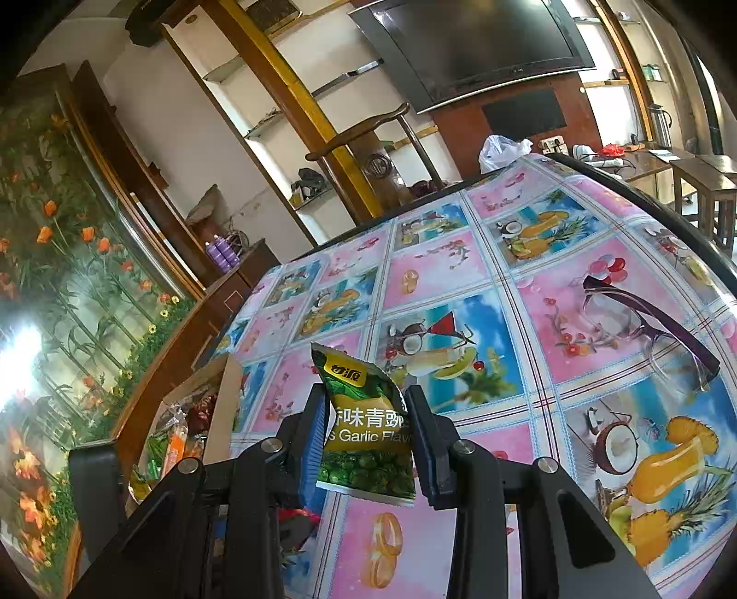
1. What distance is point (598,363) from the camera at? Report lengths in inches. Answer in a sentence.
The camera is separated from point (598,363) by 5.7 inches.
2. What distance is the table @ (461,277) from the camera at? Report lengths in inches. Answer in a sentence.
Along the camera's viewing axis, the table @ (461,277) is 11.9 inches out.
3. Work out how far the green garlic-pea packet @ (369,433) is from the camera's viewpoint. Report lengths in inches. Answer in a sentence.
Judging by eye, the green garlic-pea packet @ (369,433) is 4.2 inches from the camera.
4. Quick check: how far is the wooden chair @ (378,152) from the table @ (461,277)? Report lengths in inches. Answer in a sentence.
The table @ (461,277) lies at a distance from the wooden chair @ (378,152) of about 35.3 inches.
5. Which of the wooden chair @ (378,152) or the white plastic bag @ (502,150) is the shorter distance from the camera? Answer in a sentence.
Comparing the wooden chair @ (378,152) with the white plastic bag @ (502,150), the nearer to the camera is the wooden chair.
